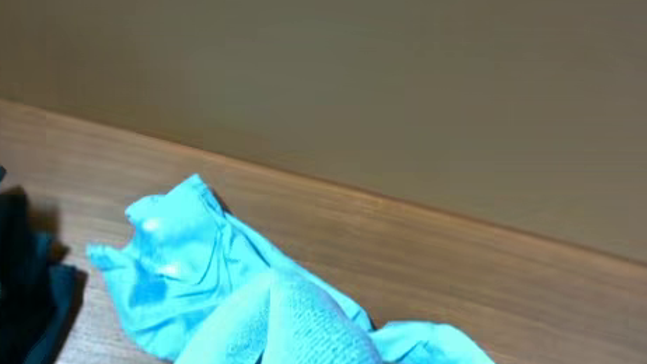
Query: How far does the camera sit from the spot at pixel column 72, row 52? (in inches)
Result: 17.1 inches.
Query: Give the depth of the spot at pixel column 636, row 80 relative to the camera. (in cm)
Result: 31.2 centimeters.
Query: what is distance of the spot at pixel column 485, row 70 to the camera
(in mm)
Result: 337 millimeters.
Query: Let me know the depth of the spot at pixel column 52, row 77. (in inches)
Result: 18.9 inches.
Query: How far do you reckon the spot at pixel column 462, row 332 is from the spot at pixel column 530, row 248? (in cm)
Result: 13.5 centimeters.
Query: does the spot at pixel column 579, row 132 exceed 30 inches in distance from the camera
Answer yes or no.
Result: No.
